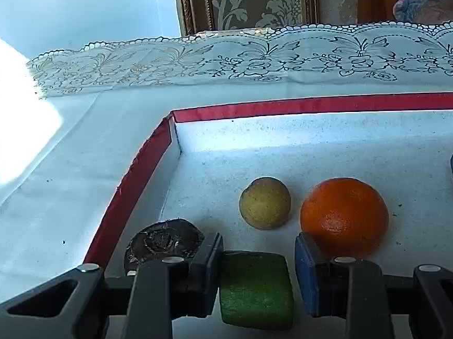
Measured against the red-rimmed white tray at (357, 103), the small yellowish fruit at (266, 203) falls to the left in the image.
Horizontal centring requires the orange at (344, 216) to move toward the left.
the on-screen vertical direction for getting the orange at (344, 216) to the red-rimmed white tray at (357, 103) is up
